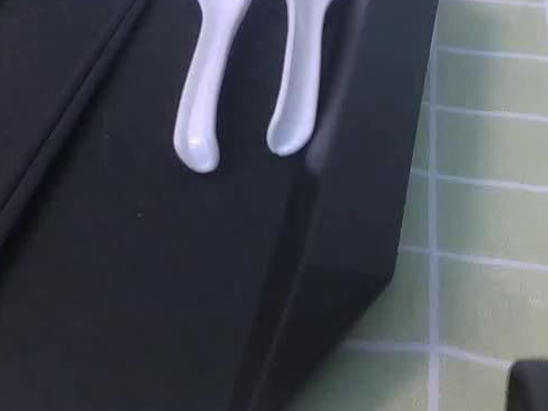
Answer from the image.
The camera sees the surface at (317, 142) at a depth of 31.5 centimeters.
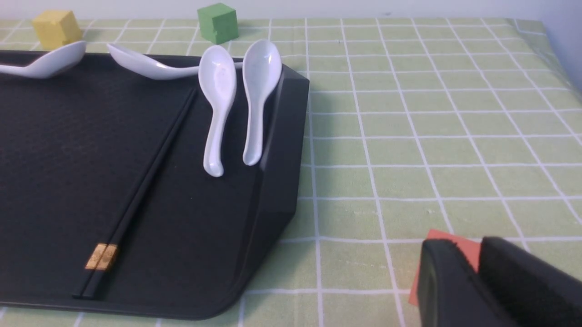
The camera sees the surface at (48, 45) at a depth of 44.4 centimeters.
